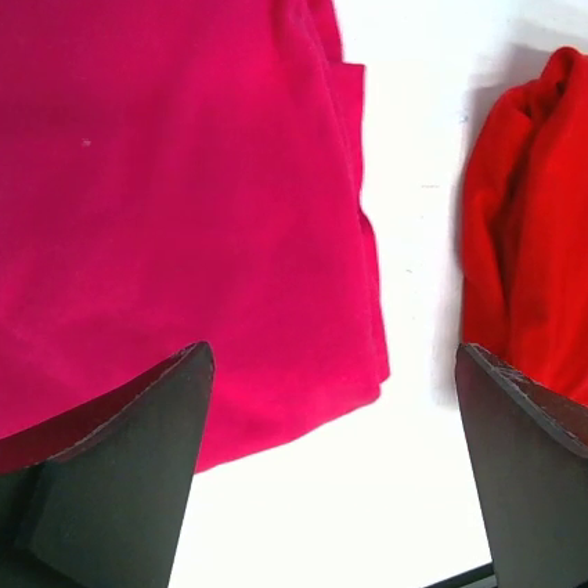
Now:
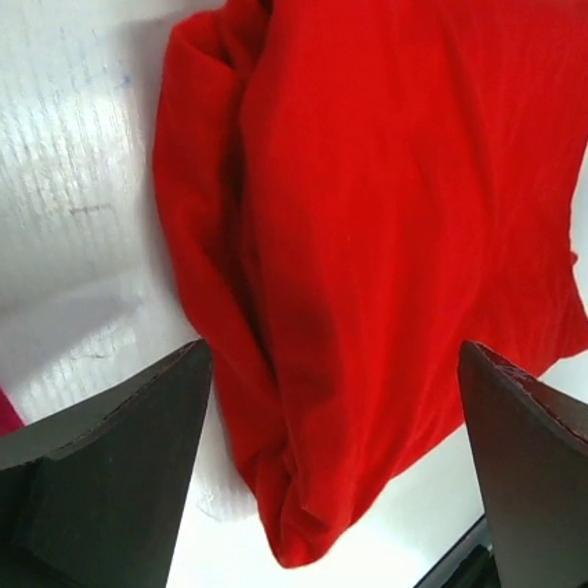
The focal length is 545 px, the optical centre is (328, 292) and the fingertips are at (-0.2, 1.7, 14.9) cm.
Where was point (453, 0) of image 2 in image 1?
out of view
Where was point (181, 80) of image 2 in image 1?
[500, 124]
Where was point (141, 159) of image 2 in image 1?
[462, 163]
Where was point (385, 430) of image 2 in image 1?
[568, 370]
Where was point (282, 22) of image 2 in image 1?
[568, 101]
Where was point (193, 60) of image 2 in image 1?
[510, 113]
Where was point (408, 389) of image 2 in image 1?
out of view
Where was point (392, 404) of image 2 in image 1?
[577, 354]
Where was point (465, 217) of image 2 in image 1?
out of view
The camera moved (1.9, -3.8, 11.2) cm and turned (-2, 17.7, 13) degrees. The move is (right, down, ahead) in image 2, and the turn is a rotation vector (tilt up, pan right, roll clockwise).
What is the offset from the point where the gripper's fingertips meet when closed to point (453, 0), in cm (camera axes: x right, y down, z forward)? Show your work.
Same point in image 1: out of view, so can't triangulate
Depth ≈ 18.9 cm
Right of the camera ≈ 4.4 cm
Down from the camera ≈ -10.3 cm
From the fingertips = (right, down, depth) − fingertips = (4.4, -10.3, 18.9) − (-0.2, 1.7, 14.9) = (4.6, -12.0, 4.0) cm
Would closing now pinch that exact spot? no
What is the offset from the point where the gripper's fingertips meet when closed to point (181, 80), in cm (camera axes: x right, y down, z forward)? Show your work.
Same point in image 1: (500, 124)
Lens distortion: small
With the camera's turn undone = (500, 124) rotated by (2, -17.7, -13) degrees = (286, 95)
Disparity in x = 286 − 181 = 105 px
Pixels from centre = 286 − 328 = -42 px
Depth = (focal length × move right − pixels from centre × move ahead) ÷ disparity = (545 × 1.9 − (-42) × 11.2) ÷ 105 = (1035.5 − (-470.4)) ÷ 105 = 1505.9 ÷ 105 = 14.3 cm
Right of the camera = (x − centre x) × depth ÷ focal length = (181 − 328) × 14.3 ÷ 545 = -3.9 cm
Down from the camera = (y − centre y) × depth ÷ focal length = (80 − 292) × 14.3 ÷ 545 = -5.6 cm
From the fingertips = (right, down, depth) − fingertips = (-3.9, -5.6, 14.3) − (-0.2, 1.7, 14.9) = (-3.7, -7.3, -0.6) cm
Would closing now pinch that exact spot? no
